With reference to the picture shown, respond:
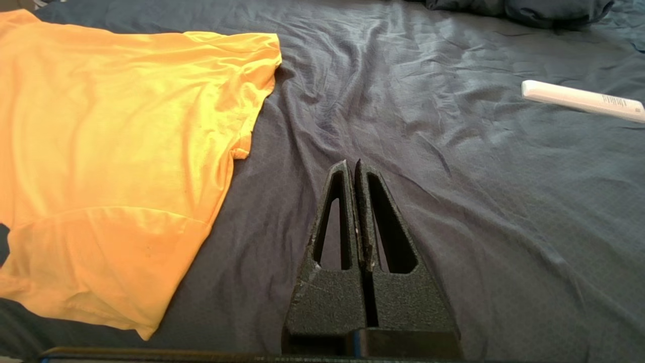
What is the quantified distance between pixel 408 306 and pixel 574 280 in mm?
303

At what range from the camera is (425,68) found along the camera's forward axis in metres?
0.591

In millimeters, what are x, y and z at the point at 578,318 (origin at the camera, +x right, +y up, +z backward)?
(215, -115, -271)

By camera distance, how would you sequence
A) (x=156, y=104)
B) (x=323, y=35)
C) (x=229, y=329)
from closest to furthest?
(x=229, y=329) < (x=156, y=104) < (x=323, y=35)

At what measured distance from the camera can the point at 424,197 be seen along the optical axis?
1.144 ft

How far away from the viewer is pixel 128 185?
1.142 feet

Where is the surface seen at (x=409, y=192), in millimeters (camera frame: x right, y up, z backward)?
(91, -11, -353)

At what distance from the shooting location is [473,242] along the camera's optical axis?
0.313 meters

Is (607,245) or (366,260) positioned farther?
(607,245)

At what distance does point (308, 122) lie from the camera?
43.0 centimetres

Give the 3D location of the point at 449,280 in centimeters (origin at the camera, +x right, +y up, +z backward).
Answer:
(11.1, -8.8, -29.0)

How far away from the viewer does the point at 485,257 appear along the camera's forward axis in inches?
11.94

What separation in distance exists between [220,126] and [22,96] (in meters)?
0.294

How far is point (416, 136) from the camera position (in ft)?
1.404

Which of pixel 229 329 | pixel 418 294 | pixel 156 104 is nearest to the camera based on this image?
pixel 418 294

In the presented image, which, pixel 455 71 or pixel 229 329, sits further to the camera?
pixel 455 71

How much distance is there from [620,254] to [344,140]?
0.995 feet

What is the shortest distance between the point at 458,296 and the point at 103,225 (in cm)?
34.6

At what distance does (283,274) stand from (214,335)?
0.244 ft

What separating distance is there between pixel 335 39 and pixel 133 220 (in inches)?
20.61

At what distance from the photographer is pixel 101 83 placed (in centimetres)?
48.4

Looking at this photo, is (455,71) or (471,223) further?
(455,71)

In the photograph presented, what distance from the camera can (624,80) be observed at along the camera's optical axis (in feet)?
1.858
